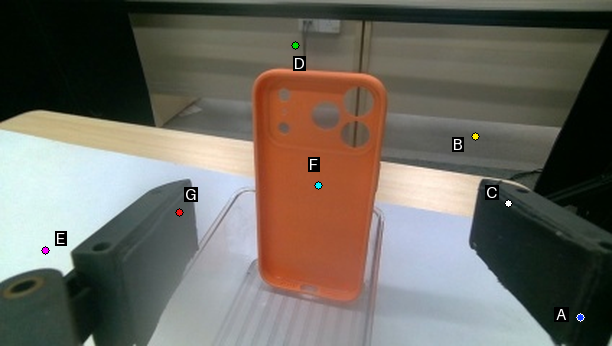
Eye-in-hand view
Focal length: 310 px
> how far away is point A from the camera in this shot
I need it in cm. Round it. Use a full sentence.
Point A sits 6 centimeters from the camera.
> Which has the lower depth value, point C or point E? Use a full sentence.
Looking at point C and point E, what sits nearer the lens is point C.
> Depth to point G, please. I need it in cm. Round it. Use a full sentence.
Point G has a depth from the camera of 8 centimeters.
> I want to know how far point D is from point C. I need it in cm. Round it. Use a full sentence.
Taking depth into account, point D and point C are 140 centimeters apart.
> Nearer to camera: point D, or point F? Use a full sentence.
Looking at point D and point F, what sits nearer the lens is point F.
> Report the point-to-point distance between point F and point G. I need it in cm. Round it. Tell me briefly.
Straight-line distance, point F to point G: 12 centimeters.
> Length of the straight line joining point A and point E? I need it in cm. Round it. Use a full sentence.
The segment joining point A and point E has a length of 35 centimeters.
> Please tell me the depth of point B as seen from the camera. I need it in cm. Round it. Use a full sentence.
Point B is at a depth of 148 centimeters.
